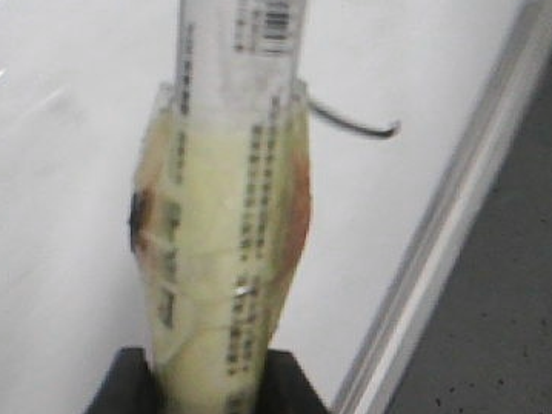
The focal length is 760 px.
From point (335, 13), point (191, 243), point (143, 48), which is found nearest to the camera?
point (191, 243)

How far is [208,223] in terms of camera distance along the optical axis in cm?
9.6

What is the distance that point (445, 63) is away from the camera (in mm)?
263

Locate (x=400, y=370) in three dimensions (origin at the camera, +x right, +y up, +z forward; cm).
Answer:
(4.2, -5.5, 26.2)

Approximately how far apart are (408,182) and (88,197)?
0.11 metres

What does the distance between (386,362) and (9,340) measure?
0.419 feet

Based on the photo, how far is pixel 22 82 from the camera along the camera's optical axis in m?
0.18

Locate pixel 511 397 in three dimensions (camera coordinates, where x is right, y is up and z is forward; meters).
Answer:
(0.307, -0.251, 1.045)

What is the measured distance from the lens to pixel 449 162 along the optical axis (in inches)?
10.59

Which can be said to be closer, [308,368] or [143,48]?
[143,48]

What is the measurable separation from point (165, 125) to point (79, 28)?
0.346ft

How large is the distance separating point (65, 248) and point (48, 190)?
16 millimetres

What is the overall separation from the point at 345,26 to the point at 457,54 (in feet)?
0.16

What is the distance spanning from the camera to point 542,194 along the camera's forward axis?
1.13m

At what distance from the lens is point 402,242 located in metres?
0.26

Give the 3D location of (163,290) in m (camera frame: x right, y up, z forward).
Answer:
(-0.015, -0.011, 0.102)

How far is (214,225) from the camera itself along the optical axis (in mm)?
96

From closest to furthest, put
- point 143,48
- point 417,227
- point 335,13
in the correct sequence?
point 143,48, point 335,13, point 417,227

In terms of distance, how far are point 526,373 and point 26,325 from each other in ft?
3.16

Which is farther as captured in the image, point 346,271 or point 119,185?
point 346,271

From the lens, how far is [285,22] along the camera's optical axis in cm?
8.9

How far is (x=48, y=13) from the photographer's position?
18.3 cm

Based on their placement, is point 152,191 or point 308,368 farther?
point 308,368
